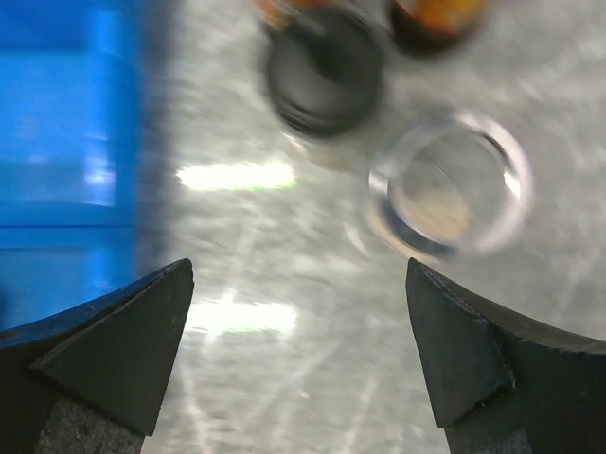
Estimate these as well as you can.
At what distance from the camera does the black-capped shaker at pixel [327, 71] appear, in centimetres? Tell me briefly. Roughly 16.6 cm.
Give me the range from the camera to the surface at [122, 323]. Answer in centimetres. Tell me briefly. About 9.8 cm from the camera.
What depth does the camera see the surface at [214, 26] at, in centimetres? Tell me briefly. The surface at [214, 26] sits about 28.7 cm away.
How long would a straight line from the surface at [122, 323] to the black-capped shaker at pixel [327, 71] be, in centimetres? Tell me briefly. Approximately 13.0 cm.
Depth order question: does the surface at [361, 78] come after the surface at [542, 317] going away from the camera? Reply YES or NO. NO
